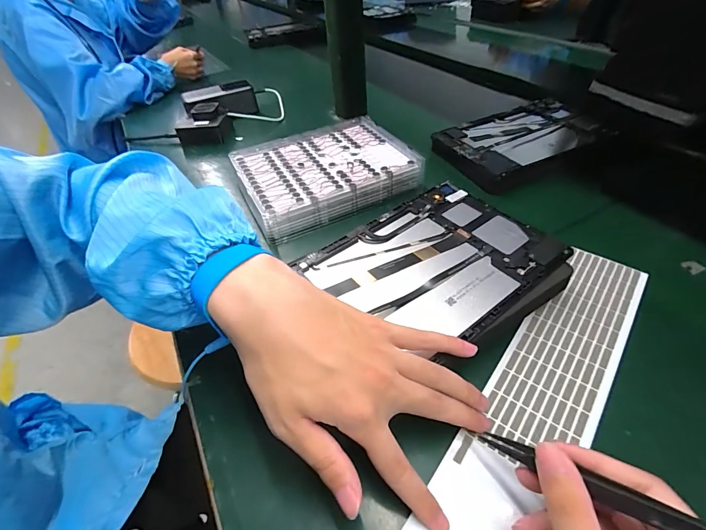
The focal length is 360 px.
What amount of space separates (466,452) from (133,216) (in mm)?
280

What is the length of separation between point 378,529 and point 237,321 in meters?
0.149

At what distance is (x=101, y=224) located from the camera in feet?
0.822

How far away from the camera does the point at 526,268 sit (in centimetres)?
30.2

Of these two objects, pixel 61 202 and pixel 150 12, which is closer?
pixel 61 202

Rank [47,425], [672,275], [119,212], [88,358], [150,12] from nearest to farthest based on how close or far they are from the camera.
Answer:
[119,212] → [672,275] → [47,425] → [150,12] → [88,358]

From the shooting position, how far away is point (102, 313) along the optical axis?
120.9 centimetres

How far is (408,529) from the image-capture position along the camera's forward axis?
0.215 metres

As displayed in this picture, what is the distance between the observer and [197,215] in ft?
0.780

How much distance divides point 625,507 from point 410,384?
0.369 feet

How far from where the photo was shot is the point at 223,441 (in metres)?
0.262

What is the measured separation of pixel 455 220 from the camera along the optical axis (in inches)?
14.03

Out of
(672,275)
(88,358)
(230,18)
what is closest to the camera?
(672,275)

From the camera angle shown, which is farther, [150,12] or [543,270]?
[150,12]

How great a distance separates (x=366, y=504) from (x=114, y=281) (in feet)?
0.686

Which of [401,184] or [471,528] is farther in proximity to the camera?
[401,184]

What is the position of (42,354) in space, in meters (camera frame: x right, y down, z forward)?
(-0.976, 0.281, 1.141)

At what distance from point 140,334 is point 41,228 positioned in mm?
540

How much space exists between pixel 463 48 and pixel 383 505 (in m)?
1.398

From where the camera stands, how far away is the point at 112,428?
0.426 metres

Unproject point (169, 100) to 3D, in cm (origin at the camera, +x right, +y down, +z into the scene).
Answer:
(-43.2, -38.8, 85.6)

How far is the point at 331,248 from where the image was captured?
0.340 m

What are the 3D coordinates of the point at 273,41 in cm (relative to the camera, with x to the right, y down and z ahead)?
(-26.7, -75.1, 122.3)
